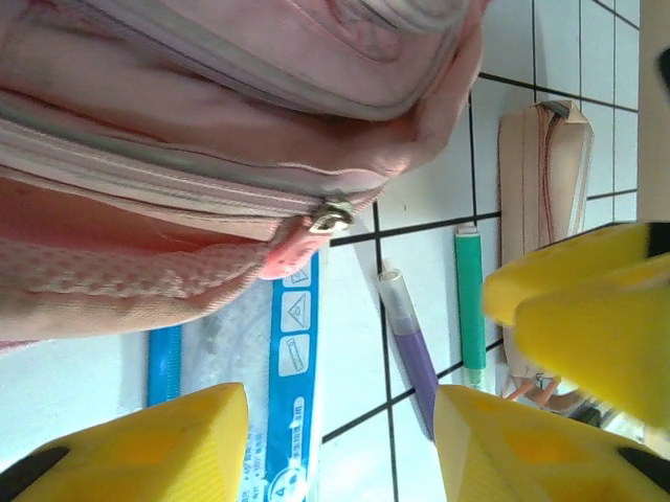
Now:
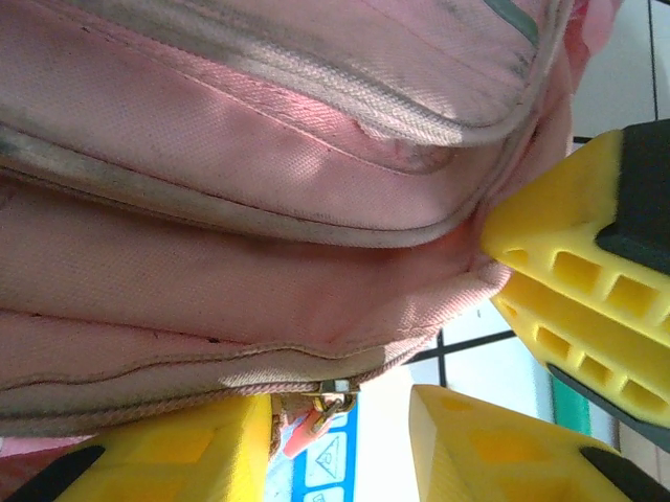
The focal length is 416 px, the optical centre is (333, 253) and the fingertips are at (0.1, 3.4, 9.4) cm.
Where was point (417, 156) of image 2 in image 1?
[374, 46]
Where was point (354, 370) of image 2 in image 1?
[348, 189]
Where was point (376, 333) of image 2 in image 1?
[357, 164]
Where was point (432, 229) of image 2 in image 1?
[386, 110]
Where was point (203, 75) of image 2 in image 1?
out of view
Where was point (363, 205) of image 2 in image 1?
[337, 75]
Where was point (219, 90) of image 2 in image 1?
out of view
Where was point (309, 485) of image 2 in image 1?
[283, 331]
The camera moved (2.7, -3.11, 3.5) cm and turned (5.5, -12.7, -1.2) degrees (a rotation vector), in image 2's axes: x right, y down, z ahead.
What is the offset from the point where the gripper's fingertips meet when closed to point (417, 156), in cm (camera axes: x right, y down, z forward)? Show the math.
Match in image 1: (374, 46)
Lens distortion: small
Without the rotation = (374, 46) rotated by (-5.5, 12.7, 1.2) degrees = (471, 87)
Shift in y = 87 - 156 = -69 px
Pixels from centre = 87 - 253 = -166 px
Depth = (focal length × move down - pixels from centre × move ahead) / shift = (416 × (-3.11) - (-166) × 3.5) / (-69) = (-1293.76 - (-581)) / (-69) = -712.76 / (-69) = 10.3 cm
Right of the camera = (x - centre x) × depth / focal length = (417 - 333) × 10.3 / 416 = 2.1 cm
Down from the camera = (y - centre y) × depth / focal length = (156 - 253) × 10.3 / 416 = -2.4 cm
Offset = (right, down, depth) - fingertips = (2.1, -2.4, 10.3) - (0.1, 3.4, 9.4) = (2.0, -5.8, 0.9) cm
Would closing now pinch that exact spot? no
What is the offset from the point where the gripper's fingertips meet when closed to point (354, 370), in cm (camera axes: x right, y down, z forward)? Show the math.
Match in image 1: (348, 189)
Lens distortion: small
Without the rotation = (348, 189) rotated by (-5.5, 12.7, 1.2) degrees = (443, 229)
Shift in y = 229 - 370 = -141 px
Pixels from centre = 229 - 253 = -24 px
Depth = (focal length × move down - pixels from centre × move ahead) / shift = (416 × (-3.11) - (-24) × 3.5) / (-141) = (-1293.76 - (-84)) / (-141) = -1209.76 / (-141) = 8.6 cm
Right of the camera = (x - centre x) × depth / focal length = (354 - 333) × 8.6 / 416 = 0.4 cm
Down from the camera = (y - centre y) × depth / focal length = (370 - 253) × 8.6 / 416 = 2.4 cm
Offset = (right, down, depth) - fingertips = (0.4, 2.4, 8.6) - (0.1, 3.4, 9.4) = (0.3, -1.0, -0.8) cm
Would closing now pinch that exact spot? maybe
